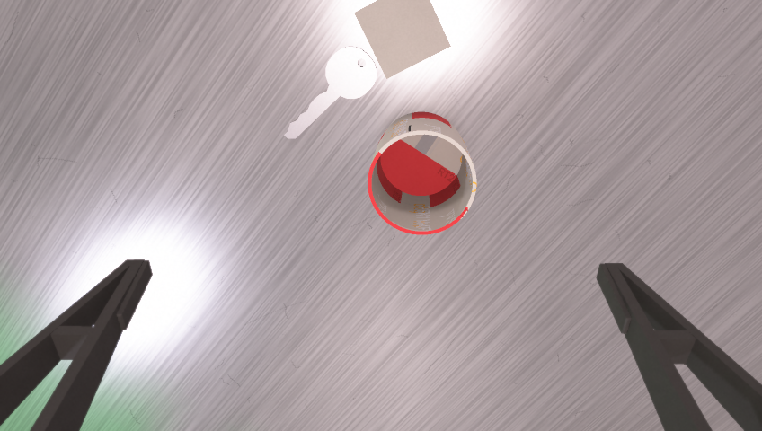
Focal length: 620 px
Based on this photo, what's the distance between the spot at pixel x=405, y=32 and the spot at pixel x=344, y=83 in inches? ~1.8in
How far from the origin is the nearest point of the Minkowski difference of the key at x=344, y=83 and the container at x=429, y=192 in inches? ~0.7in
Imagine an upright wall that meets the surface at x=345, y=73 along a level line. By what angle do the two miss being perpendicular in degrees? ~0°
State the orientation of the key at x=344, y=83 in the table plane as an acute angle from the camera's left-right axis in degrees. ~43°
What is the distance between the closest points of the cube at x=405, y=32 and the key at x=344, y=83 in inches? ~0.2in
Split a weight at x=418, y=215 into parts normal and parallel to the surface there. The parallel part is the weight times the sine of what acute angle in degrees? ~89°
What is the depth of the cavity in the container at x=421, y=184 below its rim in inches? ~1.8in
